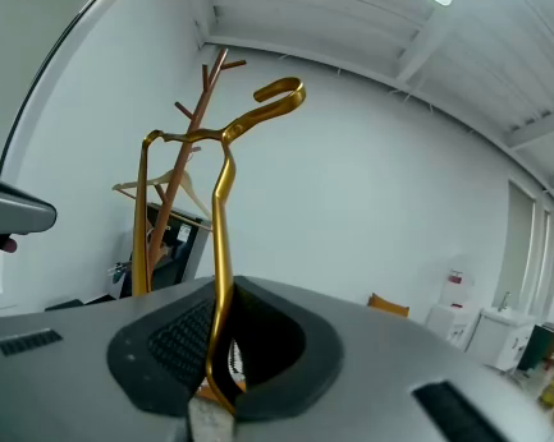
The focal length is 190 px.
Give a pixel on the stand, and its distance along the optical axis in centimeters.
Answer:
(187,150), 51.0 centimeters

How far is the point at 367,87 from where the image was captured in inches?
61.34

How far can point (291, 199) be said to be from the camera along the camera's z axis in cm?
150.8

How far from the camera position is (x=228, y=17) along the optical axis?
1178 millimetres

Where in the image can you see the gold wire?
[223, 245]

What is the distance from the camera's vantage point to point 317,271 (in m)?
1.53

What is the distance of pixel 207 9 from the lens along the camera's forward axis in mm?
1018

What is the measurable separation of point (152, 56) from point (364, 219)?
2021 millimetres

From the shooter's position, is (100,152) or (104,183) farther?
(104,183)

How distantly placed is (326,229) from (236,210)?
717 mm

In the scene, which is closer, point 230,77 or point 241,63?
point 241,63

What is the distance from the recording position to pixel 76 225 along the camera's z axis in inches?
30.71

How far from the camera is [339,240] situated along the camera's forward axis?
1.54 meters

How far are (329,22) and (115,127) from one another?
189.7 centimetres

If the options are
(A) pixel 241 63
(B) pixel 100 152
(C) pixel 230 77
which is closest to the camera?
(A) pixel 241 63

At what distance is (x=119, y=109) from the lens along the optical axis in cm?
79.9

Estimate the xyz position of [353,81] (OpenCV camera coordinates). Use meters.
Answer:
(0.802, -1.279, 1.546)

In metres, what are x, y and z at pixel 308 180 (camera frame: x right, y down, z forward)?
(0.257, -0.310, 1.517)

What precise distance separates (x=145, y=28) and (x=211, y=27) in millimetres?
903
